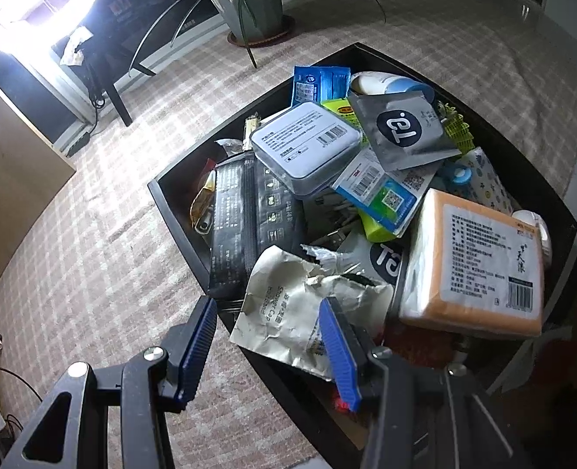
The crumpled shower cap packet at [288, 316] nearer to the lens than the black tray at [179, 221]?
Yes.
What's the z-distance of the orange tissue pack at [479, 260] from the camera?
12.9 cm.
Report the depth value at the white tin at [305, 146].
18.0 cm.
